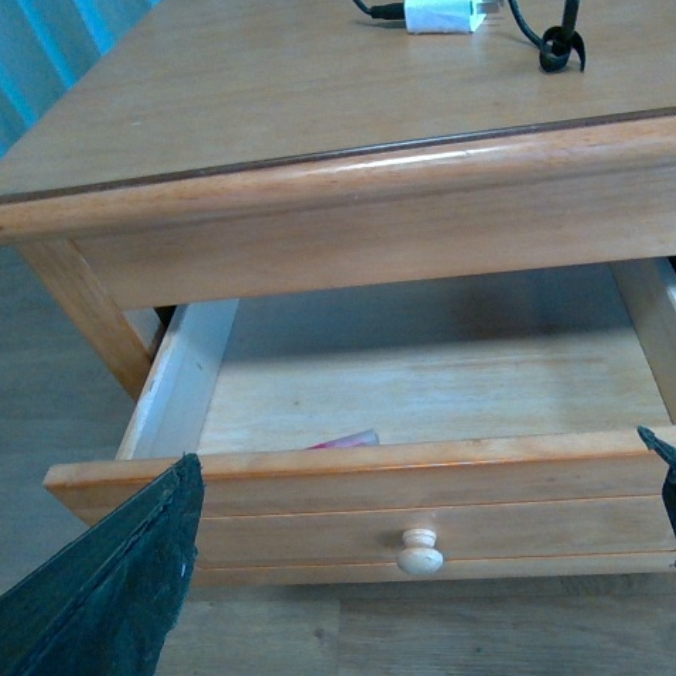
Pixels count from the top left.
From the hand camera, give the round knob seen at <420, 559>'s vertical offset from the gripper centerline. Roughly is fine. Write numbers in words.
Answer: down by eighteen centimetres
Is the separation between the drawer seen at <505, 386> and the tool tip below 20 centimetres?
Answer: no
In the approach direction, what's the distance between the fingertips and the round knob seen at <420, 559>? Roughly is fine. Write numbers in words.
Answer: twelve centimetres
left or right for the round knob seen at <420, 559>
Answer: right
